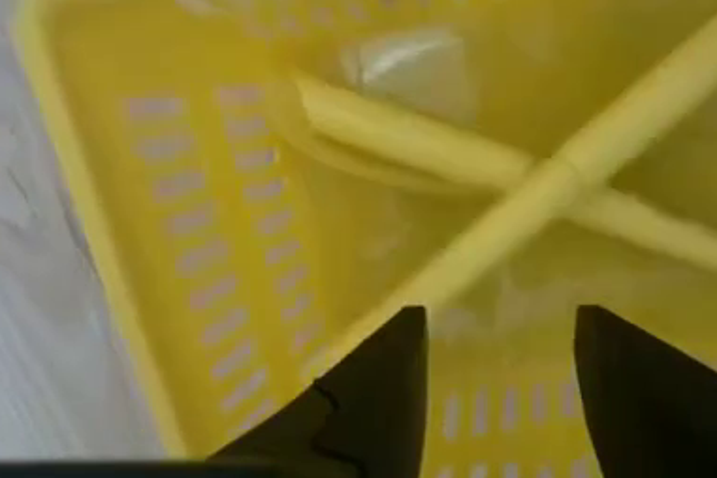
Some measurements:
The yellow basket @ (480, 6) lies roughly 75 mm from the fingertips.
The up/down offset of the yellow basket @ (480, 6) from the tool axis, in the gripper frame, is 56 mm up.
